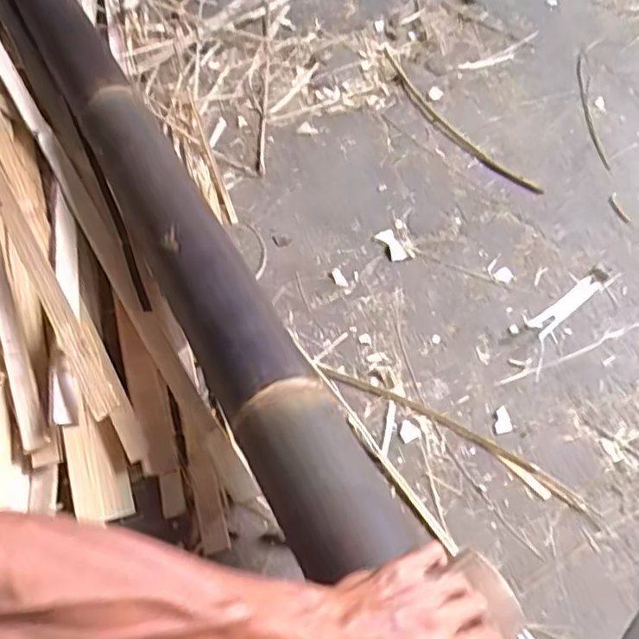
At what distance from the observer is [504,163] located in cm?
90.3

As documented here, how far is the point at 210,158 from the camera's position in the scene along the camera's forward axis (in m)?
0.872

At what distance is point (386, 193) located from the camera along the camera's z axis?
0.860 metres

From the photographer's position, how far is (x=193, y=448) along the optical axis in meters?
0.621

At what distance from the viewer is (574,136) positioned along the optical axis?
92.7cm

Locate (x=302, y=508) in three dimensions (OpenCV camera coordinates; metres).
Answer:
(-0.013, 0.144, 0.472)

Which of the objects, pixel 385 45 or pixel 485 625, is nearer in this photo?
pixel 485 625

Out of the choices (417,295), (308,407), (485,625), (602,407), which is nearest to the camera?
(485,625)

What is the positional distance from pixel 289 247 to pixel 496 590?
0.465 m

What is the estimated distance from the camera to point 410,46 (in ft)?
3.599

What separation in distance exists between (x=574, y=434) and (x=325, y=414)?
320 mm

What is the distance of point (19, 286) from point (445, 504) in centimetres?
49.5

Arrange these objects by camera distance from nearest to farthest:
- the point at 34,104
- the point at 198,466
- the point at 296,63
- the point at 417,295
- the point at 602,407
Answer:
the point at 198,466, the point at 602,407, the point at 417,295, the point at 34,104, the point at 296,63

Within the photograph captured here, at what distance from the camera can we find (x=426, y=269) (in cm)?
77.7

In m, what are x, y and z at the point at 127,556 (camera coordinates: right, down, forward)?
(-0.097, 0.119, 0.311)

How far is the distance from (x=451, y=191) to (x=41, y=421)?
1.936 ft

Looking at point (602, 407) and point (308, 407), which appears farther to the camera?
point (602, 407)

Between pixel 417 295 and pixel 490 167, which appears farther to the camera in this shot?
pixel 490 167

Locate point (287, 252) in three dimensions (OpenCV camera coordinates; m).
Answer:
(-0.040, -0.086, 0.791)

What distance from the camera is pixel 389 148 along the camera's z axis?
917 mm

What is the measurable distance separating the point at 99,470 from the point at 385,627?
0.349 metres

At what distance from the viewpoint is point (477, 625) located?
0.405 meters

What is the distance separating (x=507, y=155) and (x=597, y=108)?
184 mm
